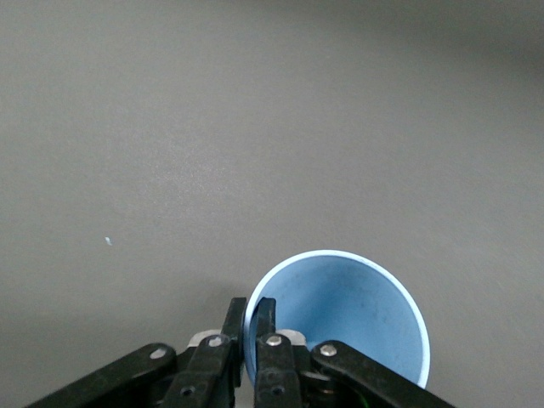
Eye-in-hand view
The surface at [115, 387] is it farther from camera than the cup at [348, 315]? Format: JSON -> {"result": false}
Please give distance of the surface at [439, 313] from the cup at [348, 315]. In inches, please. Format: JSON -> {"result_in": 4.8}
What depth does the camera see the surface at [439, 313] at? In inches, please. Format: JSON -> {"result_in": 10.6}
